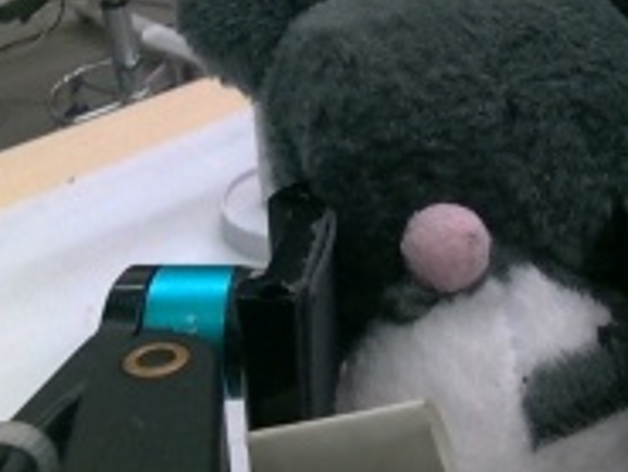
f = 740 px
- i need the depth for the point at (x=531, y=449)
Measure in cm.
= 7.2
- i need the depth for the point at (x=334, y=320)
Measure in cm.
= 8.7
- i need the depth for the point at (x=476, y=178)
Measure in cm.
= 8.0
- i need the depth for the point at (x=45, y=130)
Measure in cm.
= 157.3
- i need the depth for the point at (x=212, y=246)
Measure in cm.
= 34.3
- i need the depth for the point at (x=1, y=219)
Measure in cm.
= 36.3
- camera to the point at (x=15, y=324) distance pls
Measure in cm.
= 31.2
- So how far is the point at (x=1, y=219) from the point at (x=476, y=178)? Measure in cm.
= 32.6
